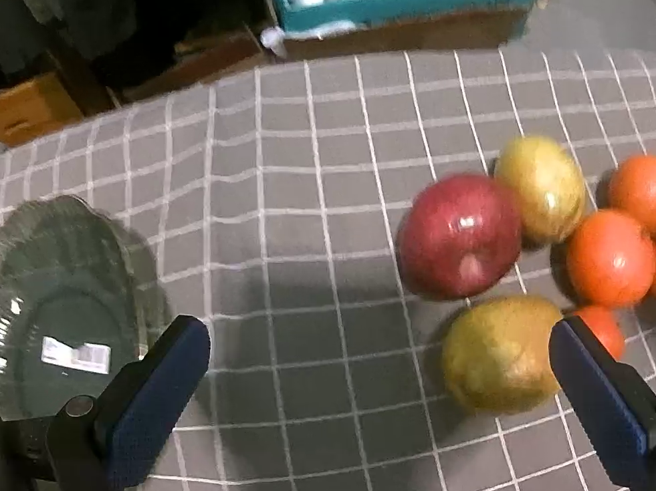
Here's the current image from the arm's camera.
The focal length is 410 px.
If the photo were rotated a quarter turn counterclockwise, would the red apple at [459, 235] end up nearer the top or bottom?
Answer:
top
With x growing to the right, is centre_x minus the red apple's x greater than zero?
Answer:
no
